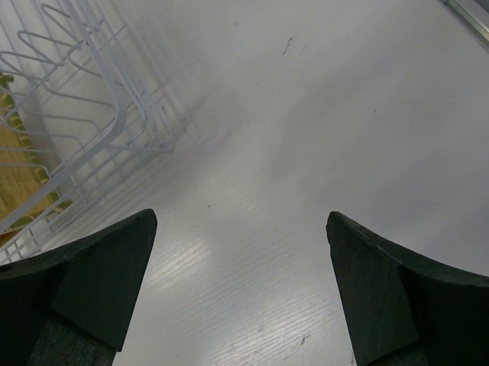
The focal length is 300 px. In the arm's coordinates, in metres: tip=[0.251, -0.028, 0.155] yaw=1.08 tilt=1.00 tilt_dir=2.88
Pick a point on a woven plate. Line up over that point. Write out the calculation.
Woven plate: pixel (19, 175)
Going straight down, the gripper lands at: (298, 213)
Gap right in the picture ~ -0.304 m
Gap up in the picture ~ 0.039 m
Picture right, in the arm's axes = (cos(yaw), sin(yaw)) = (cos(1.08), sin(1.08)) = (0.471, 0.882)
Picture up, in the arm's axes = (-sin(yaw), cos(yaw)) = (-0.882, 0.471)
Move = gap right * picture right + gap up * picture up = -0.304 * (0.471, 0.882) + 0.039 * (-0.882, 0.471) = (-0.178, -0.250) m
Target = tip + move = (0.251, -0.028) + (-0.178, -0.250) = (0.073, -0.278) m
Length of the move = sqrt((-0.178)**2 + (-0.250)**2) = 0.307 m
Already lined up (within 0.02 m)? 0.307 >= 0.02, so no
